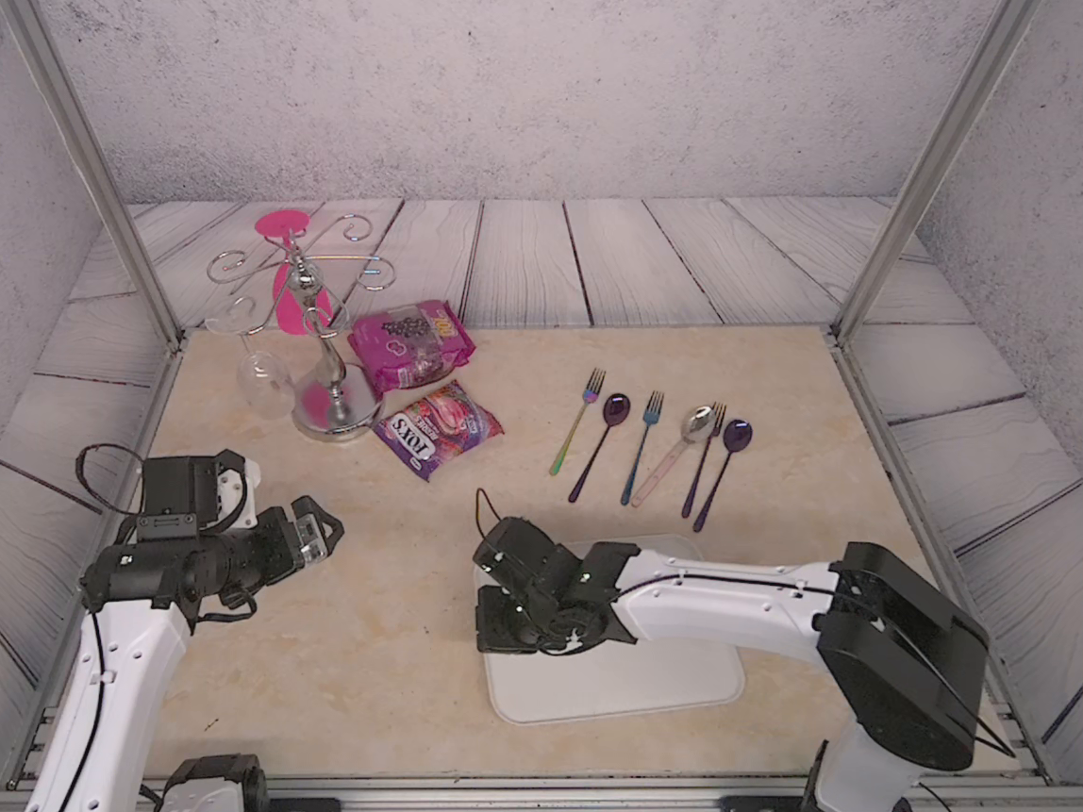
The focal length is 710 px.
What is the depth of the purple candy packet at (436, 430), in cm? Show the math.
Real size ≈ 14.3 cm
Edges: (396, 454), (477, 405)
Apparent size = sqrt((477 - 396)^2 + (454 - 405)^2) = 95 px
Depth = focal length * real size / apparent size = 710 * 14.3 / 95 = 106.9 cm
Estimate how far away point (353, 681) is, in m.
0.859
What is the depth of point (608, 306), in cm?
124.2
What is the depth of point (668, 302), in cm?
123.6
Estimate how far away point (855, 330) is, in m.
1.243
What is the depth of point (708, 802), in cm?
78.5
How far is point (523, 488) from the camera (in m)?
1.034
